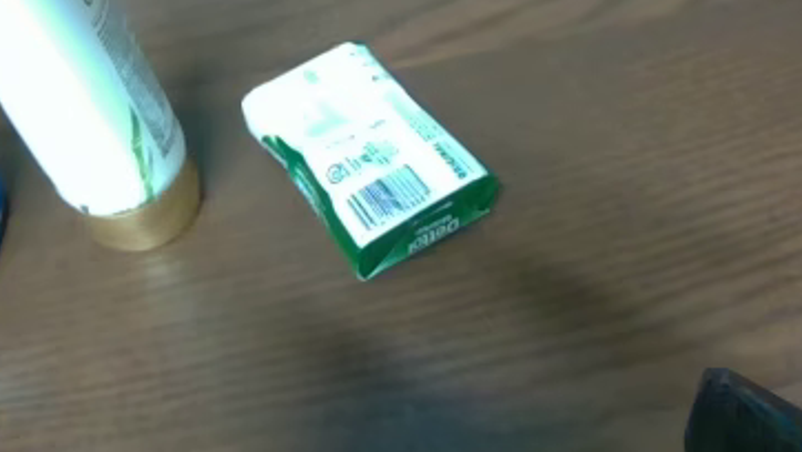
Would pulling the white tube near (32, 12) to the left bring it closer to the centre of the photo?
No
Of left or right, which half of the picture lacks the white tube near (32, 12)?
Right
